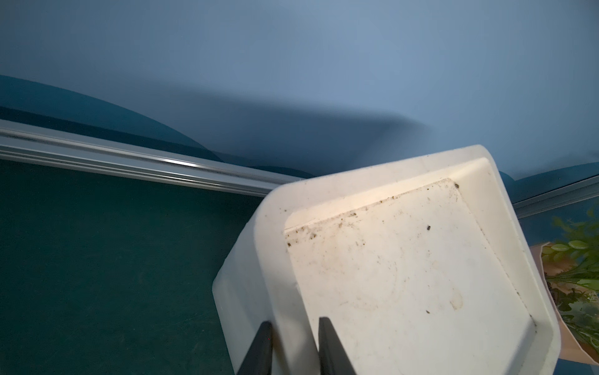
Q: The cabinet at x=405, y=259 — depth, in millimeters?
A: 165 millimeters
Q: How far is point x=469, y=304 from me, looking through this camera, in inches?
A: 7.0 inches
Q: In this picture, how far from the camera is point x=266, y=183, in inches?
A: 13.5 inches
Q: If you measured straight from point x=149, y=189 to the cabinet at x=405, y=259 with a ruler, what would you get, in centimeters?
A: 36.3 centimeters
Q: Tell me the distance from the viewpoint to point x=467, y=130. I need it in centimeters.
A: 32.0 centimeters
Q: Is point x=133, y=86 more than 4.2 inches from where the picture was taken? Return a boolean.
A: true
